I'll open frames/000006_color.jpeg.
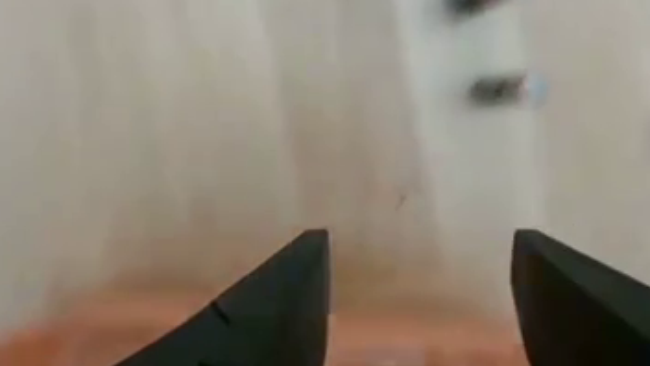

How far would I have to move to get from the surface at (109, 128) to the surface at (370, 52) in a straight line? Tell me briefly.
Close to 9.2 centimeters.
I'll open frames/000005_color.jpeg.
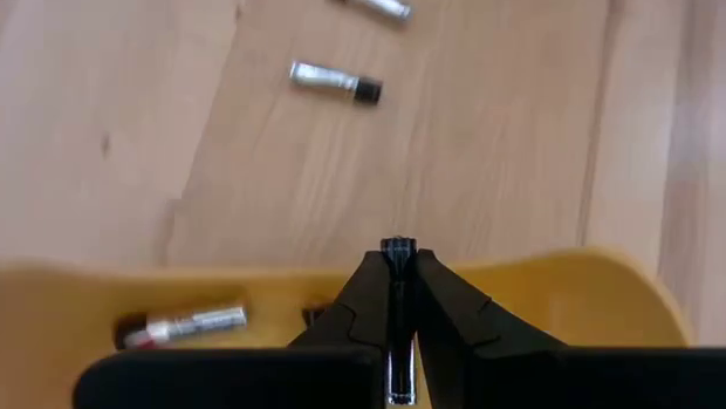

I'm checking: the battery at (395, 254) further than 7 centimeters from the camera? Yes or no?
Yes.
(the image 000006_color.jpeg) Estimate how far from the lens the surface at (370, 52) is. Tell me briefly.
Its depth is about 20.9 centimeters.
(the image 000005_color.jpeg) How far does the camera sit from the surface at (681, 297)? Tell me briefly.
I'd say 20.3 centimeters.
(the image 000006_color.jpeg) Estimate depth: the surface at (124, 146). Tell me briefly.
That's 20.6 centimeters.
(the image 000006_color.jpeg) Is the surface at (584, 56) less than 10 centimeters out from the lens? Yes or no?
No.
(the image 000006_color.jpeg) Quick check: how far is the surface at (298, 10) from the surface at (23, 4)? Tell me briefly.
I get 8.9 centimeters.
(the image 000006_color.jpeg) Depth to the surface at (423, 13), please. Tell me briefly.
Roughly 20.8 centimeters.
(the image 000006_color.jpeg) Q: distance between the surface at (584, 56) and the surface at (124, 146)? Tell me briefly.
Roughly 17.0 centimeters.
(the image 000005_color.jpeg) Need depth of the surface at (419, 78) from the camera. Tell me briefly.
I'd say 19.7 centimeters.
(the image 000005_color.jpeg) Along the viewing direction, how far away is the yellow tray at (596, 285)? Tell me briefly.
It's 19.1 centimeters away.
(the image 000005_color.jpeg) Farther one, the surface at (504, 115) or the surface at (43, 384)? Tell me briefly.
The surface at (504, 115) is the more distant one.
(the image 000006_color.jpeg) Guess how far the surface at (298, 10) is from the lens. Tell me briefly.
Approximately 20.4 centimeters.
